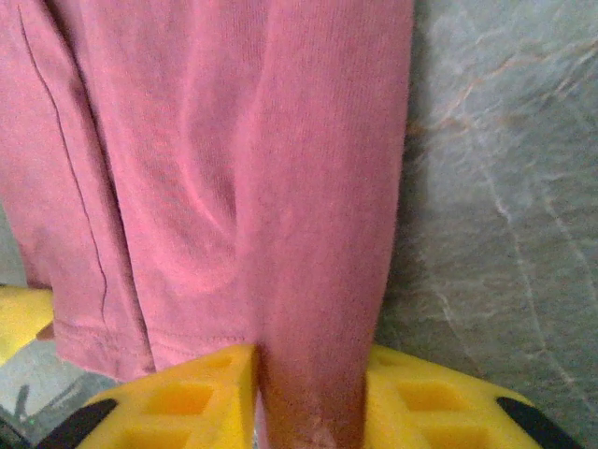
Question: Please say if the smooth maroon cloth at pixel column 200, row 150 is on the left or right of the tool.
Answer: To line up with the smooth maroon cloth at pixel column 200, row 150, the gripper must shift left.

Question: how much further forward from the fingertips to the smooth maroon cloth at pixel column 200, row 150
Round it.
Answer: Along the tool axis, the smooth maroon cloth at pixel column 200, row 150 sits beyond the tool tip by 1 inch.

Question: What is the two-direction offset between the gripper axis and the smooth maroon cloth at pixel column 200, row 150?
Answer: In the gripper's frame, pointing the fingers straight at the smooth maroon cloth at pixel column 200, row 150 calls for a shift of 28 mm left and 46 mm up.

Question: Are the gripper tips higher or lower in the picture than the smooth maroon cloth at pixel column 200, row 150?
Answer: In the picture, the gripper tips appear lower than the smooth maroon cloth at pixel column 200, row 150.

